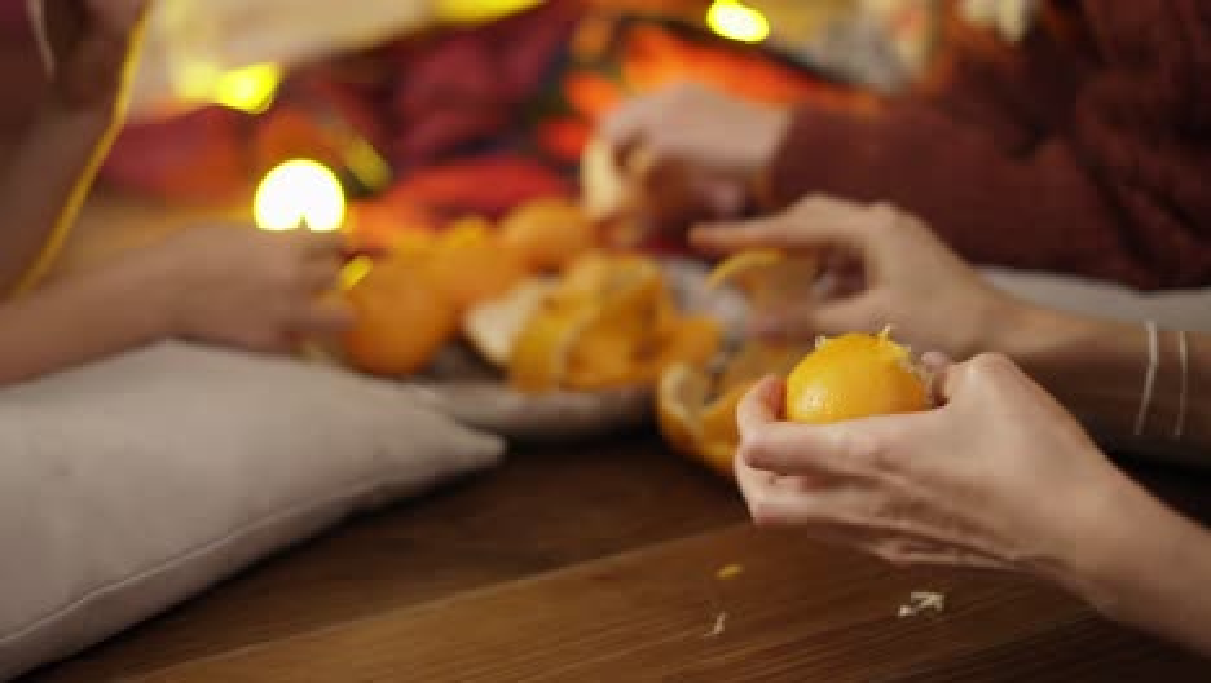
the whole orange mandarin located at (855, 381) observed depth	0.94 meters
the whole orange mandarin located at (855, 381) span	0.05 meters
